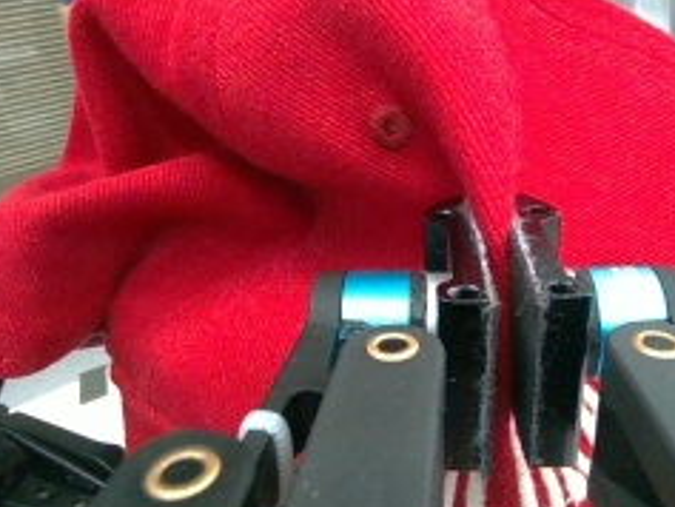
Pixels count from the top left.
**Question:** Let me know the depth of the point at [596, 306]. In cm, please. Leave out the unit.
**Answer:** 7.7

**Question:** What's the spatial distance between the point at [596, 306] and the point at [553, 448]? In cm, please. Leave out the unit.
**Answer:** 2.1

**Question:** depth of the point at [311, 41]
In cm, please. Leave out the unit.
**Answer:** 10.6

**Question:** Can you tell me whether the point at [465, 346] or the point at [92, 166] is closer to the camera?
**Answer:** point at [465, 346]

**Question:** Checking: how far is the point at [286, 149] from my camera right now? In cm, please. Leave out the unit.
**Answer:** 13.4

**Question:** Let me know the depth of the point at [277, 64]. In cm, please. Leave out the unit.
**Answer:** 11.0

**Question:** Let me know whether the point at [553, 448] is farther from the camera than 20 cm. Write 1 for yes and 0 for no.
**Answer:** 0

